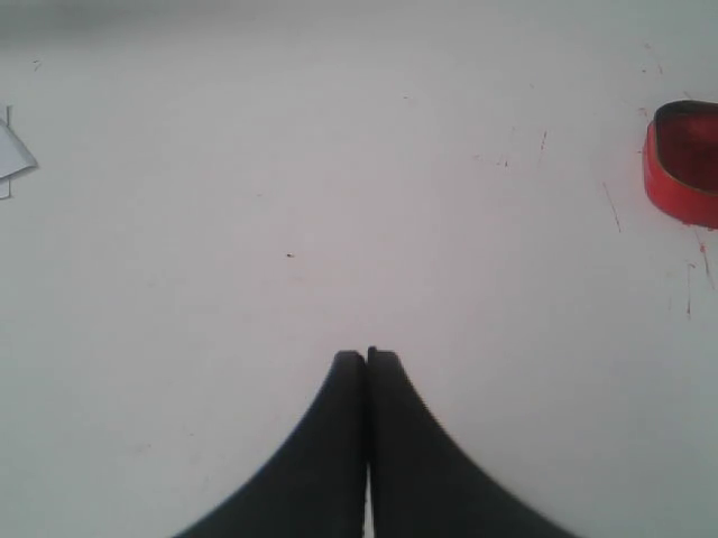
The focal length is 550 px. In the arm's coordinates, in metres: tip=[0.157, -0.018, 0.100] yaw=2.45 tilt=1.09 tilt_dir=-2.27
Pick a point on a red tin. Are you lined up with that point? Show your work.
Red tin: at (684, 163)
Going straight down, the gripper lands at: (358, 529)
Offset right in the image ≈ 0.186 m
Offset up in the image ≈ 0.193 m
Image right, in the arm's axes = (cos(yaw), sin(yaw)) = (cos(2.45), sin(2.45)) = (-0.770, 0.638)
Image up, in the arm's axes = (-sin(yaw), cos(yaw)) = (-0.638, -0.770)
Move = offset right * image right + offset up * image up = 0.186 * (-0.770, 0.638) + 0.193 * (-0.638, -0.770) = (-0.266, -0.030) m
Target = tip + move = (0.157, -0.018) + (-0.266, -0.030) = (-0.109, -0.048) m
Distance to move = sqrt((-0.266)^2 + (-0.030)^2) = 0.268 m
Lined up (within 0.02 m)? 0.268 >= 0.02, so no
